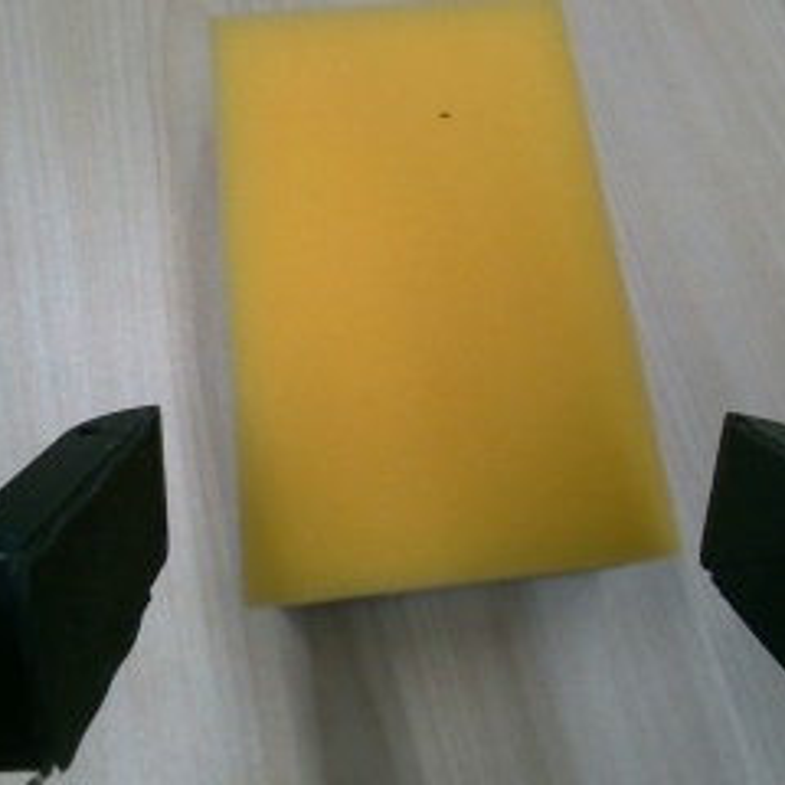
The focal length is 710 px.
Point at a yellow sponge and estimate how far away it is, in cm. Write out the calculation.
Location: (449, 459)
Edges: (229, 313), (621, 283)
Apparent size = √((621 - 229)² + (313 - 283)²) = 393 px
True size ≈ 6.8 cm
Depth = focal length × true size / apparent size = 710 × 6.8 / 393 = 12.3 cm
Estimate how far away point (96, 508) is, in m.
0.073
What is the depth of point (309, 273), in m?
0.123
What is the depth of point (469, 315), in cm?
12.1
